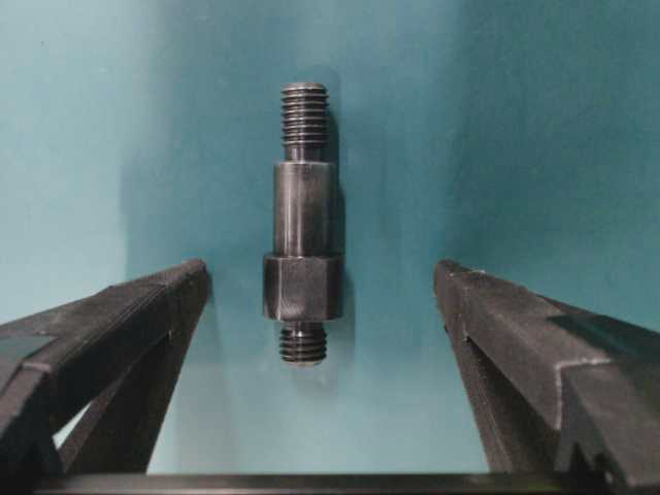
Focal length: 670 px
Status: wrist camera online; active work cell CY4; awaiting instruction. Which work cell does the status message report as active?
Work cell CY4
From this vantage point, how far off is the dark stepped steel shaft at [301, 221], in cm?
Around 15.5 cm.
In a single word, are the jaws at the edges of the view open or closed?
Open
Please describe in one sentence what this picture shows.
The picture shows a dark metal part with threaded ends on a teal surface, with dark gripper jaws on either side.
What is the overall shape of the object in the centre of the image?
It is long and narrow, with stepped sections of differing widths.
